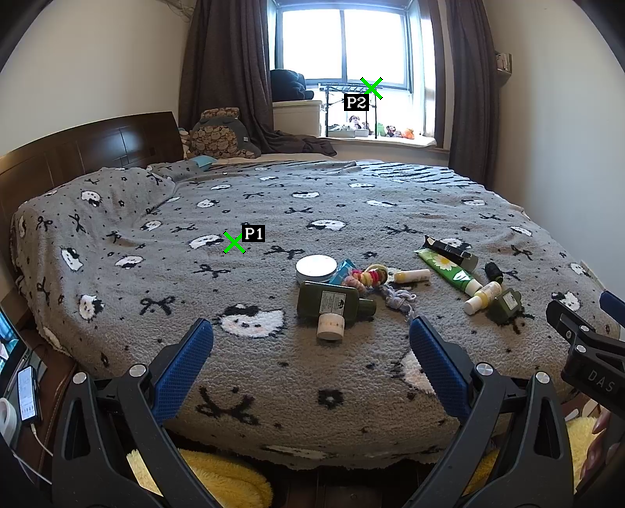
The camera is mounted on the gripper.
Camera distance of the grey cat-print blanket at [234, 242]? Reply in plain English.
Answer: The depth is 54.8 cm.
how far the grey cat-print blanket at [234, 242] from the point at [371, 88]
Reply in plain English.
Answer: My estimate is 183.9 cm.
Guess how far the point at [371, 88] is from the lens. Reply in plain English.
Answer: About 162.8 cm from the camera.
